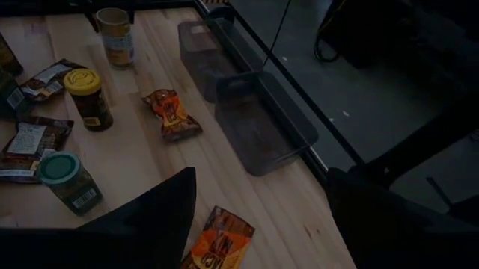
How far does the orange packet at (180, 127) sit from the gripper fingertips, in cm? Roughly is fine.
38 cm
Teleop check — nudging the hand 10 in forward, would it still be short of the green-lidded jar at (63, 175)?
Nope
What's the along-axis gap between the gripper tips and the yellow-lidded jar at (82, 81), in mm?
276 mm
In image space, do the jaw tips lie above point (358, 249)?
Yep
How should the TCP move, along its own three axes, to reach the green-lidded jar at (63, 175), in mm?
Left by 218 mm, down by 86 mm, forward by 153 mm
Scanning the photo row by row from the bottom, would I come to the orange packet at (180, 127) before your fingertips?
Nope
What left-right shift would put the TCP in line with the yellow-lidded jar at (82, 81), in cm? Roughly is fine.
Left by 25 cm
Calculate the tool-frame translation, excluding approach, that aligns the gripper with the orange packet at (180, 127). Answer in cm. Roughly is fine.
Left by 13 cm, down by 9 cm
